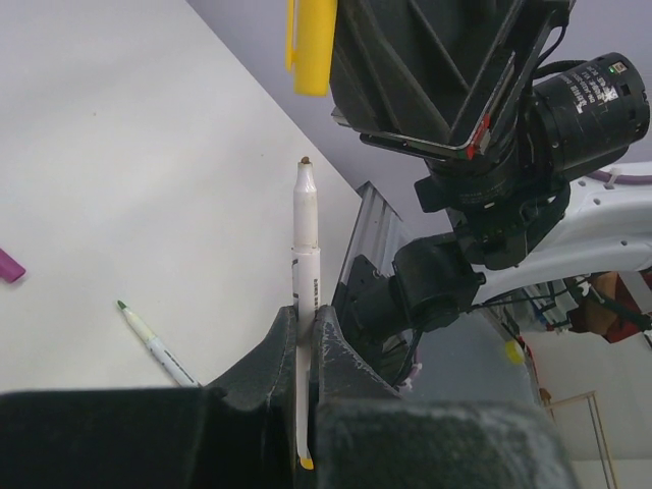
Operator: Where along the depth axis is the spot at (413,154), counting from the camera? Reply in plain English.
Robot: The range from the camera to the spot at (413,154) is 0.178 m.
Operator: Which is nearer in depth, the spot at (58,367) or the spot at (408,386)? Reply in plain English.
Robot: The spot at (58,367) and the spot at (408,386) differ in depth, and the closer of them is the spot at (58,367).
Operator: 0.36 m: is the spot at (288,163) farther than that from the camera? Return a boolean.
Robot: true
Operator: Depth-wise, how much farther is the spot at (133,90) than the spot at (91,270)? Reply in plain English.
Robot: With the spot at (91,270) set to zero depth, the spot at (133,90) sits at 0.116 m.
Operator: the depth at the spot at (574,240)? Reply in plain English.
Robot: Along the camera's viewing axis, the spot at (574,240) is 0.353 m out.
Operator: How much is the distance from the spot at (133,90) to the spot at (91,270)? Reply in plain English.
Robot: The spot at (91,270) lies at a distance from the spot at (133,90) of about 0.209 m.
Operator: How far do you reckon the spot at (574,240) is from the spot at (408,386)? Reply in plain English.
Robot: Measured point to point, the spot at (574,240) and the spot at (408,386) are 0.254 m apart.
